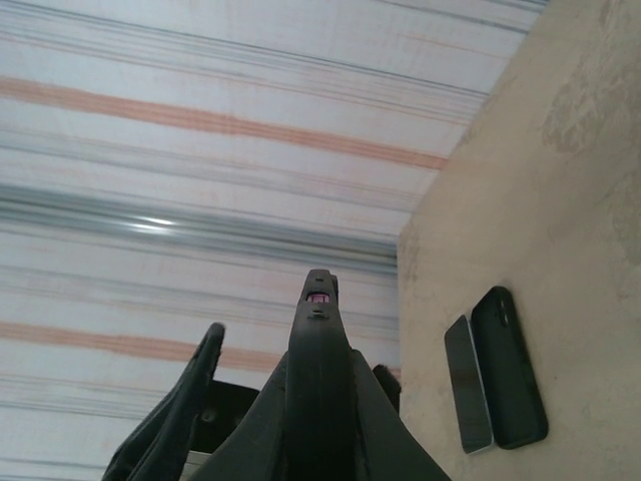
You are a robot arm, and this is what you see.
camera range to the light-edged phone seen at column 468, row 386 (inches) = 17.8
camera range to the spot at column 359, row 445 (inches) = 2.4
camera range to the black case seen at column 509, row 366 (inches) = 15.2
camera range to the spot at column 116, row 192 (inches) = 30.8
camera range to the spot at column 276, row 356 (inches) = 29.5
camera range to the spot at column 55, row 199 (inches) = 31.6
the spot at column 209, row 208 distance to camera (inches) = 31.7
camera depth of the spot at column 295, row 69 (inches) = 20.4
